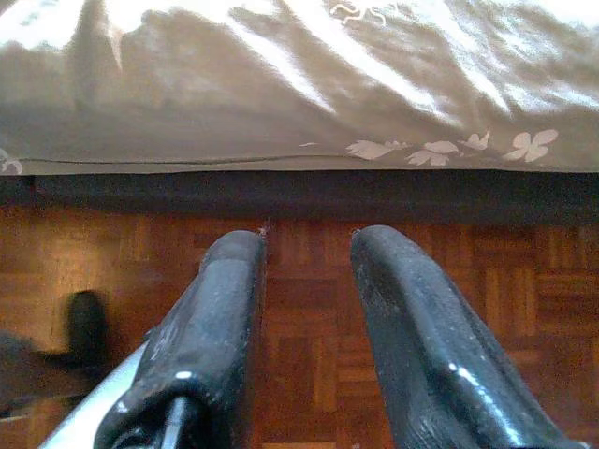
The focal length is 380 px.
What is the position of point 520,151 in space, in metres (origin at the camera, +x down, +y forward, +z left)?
(-0.066, 0.344, -0.204)

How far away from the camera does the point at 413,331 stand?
0.062m

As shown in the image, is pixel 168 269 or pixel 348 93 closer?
pixel 348 93

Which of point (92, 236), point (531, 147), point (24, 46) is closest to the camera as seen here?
point (24, 46)

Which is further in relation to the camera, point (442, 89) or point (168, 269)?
point (168, 269)

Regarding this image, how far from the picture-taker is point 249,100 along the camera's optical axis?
11.32 inches

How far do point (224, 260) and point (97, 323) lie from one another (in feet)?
2.373

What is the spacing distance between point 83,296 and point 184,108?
0.540 meters

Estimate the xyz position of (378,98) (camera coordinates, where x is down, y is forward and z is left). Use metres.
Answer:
(-0.095, 0.289, -0.061)

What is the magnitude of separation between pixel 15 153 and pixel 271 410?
23.40 inches

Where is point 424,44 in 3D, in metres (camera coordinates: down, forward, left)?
(-0.129, 0.272, -0.091)

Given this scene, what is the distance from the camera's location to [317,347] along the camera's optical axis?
0.708 meters

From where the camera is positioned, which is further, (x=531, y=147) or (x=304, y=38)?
(x=531, y=147)

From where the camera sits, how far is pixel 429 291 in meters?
0.065

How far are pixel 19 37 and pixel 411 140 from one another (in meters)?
0.301

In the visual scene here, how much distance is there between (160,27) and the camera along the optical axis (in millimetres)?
251

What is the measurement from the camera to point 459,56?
0.912 feet

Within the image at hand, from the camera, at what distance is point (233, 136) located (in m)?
0.325

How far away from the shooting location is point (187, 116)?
0.300 m

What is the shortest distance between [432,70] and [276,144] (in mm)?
141

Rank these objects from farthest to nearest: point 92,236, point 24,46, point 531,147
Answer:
1. point 92,236
2. point 531,147
3. point 24,46

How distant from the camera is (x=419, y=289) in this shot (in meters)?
0.066

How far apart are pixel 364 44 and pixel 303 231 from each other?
475 millimetres
